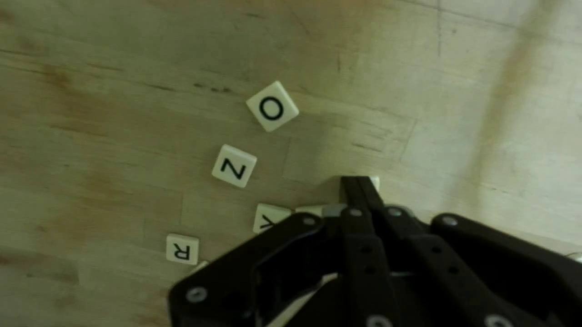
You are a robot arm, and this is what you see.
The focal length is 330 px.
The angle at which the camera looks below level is 64 deg.
